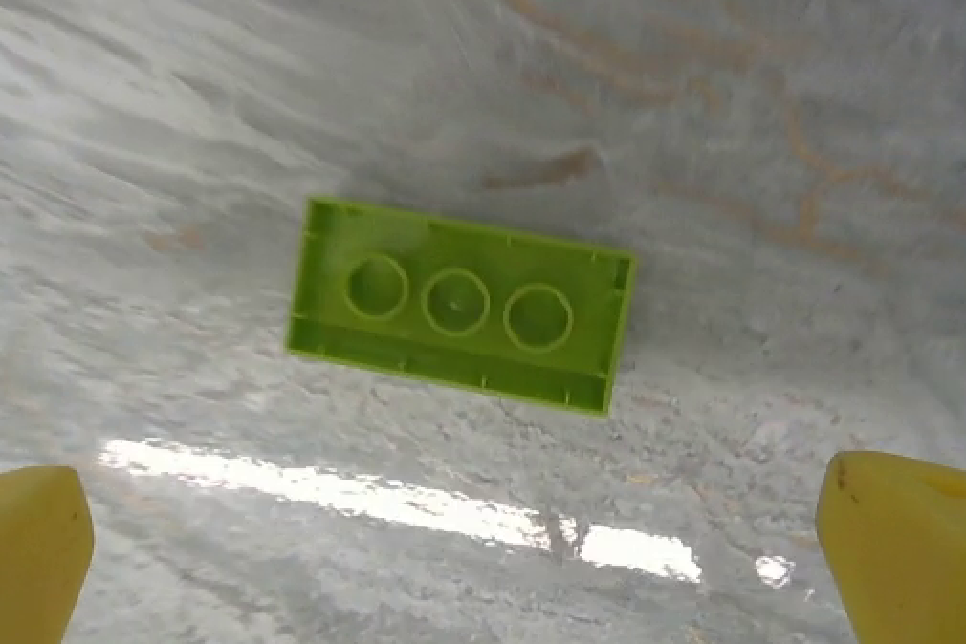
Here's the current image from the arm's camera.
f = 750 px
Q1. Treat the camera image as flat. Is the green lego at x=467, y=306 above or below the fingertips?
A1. above

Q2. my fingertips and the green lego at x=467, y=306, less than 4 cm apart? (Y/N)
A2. N

